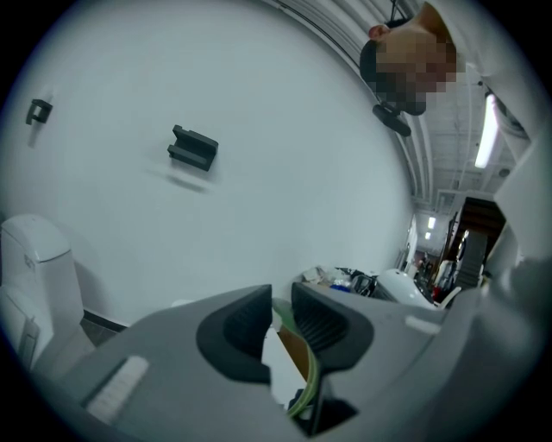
Q1. depth from camera for the surface at (387, 293)
I need it in inches. Round it.
A1. 21 in

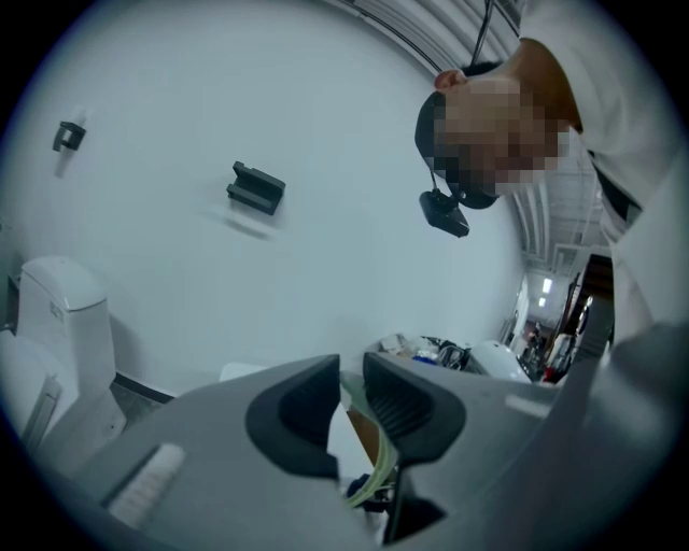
Q2. depth from camera for the surface at (498, 298)
I need it in inches. Round it.
A2. 65 in

